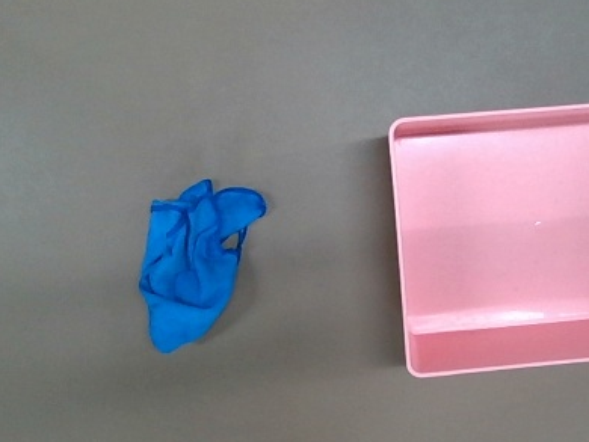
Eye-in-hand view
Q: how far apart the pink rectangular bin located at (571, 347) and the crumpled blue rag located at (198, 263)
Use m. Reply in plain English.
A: I'd say 0.381 m.
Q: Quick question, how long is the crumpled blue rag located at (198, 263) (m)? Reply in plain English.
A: Estimated 0.169 m.
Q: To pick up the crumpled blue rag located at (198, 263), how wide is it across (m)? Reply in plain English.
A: 0.096 m wide.
